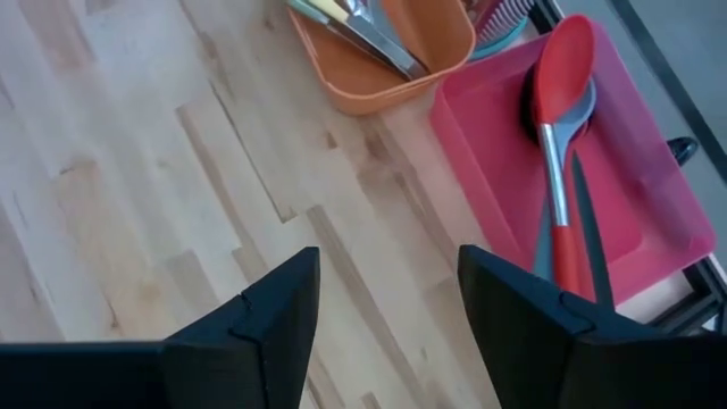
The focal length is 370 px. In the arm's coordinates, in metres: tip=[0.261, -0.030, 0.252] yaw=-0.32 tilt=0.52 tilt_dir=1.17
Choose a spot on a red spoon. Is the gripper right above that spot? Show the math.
Red spoon: at (563, 102)
Where the gripper would land: (359, 262)
Error right in the image ≈ 0.199 m
Error up in the image ≈ 0.157 m
Image right, in the arm's axes = (cos(yaw), sin(yaw)) = (cos(-0.32), sin(-0.32)) = (0.949, -0.315)
Image up, in the arm's axes = (-sin(yaw), cos(yaw)) = (0.315, 0.949)
Move = error right * image right + error up * image up = 0.199 * (0.949, -0.315) + 0.157 * (0.315, 0.949) = (0.238, 0.086) m
Goal = tip + move = (0.261, -0.030) + (0.238, 0.086) = (0.499, 0.056) m
Distance to move = sqrt(0.238^2 + 0.086^2) = 0.253 m
Lined up (within 0.02 m)? 0.253 >= 0.02, so no
